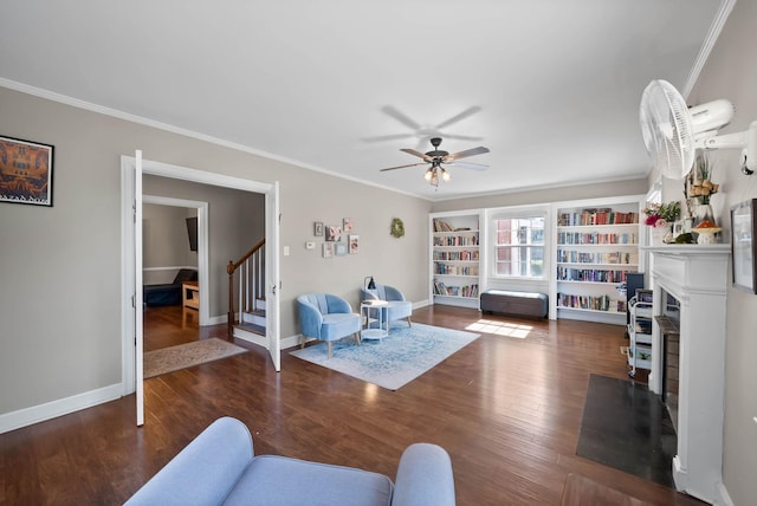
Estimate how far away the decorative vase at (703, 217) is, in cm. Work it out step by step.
Edge pixels: (704, 204), (704, 228)
Actual size ≈ 13.5 cm
Apparent size = 228 - 204 = 24 px
Focal length ≈ 310 px
Depth = focal length · actual size / apparent size = 310 · 13.5 / 24 = 174.4 cm
